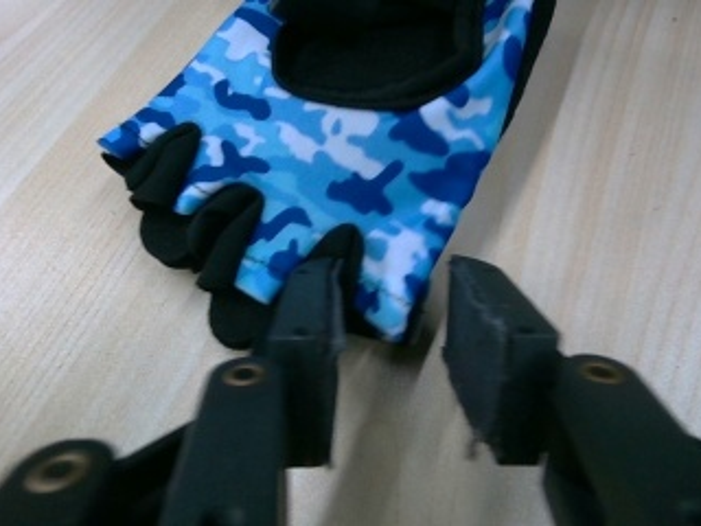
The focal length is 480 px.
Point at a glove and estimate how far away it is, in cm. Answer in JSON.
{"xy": [305, 152], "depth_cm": 11.2}
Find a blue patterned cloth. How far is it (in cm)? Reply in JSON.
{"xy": [375, 169], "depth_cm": 10.8}
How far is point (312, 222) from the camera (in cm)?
10.9
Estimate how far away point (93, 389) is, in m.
0.11
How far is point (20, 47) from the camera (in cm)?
16.9
